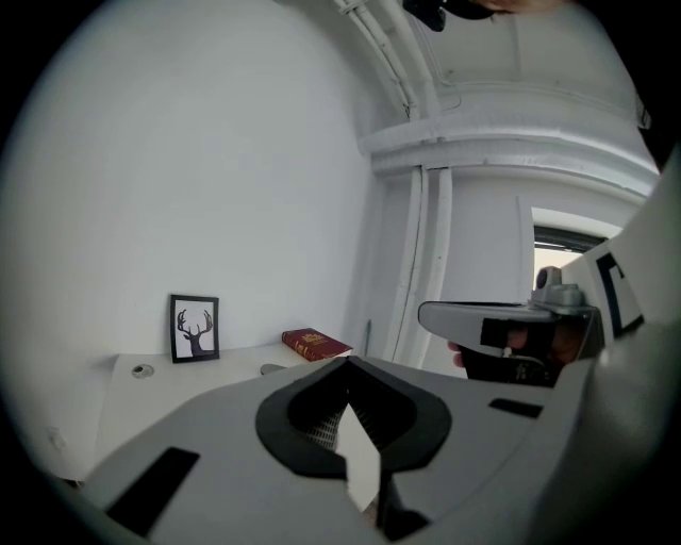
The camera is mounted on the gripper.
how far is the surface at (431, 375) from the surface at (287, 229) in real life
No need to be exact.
~67cm
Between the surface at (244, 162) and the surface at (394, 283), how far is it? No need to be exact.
~115cm
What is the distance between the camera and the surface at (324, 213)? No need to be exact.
~78cm
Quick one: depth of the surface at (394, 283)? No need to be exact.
~120cm
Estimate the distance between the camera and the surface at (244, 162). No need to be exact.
~44cm
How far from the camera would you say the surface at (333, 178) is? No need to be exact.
~80cm
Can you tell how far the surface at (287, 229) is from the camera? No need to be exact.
~63cm
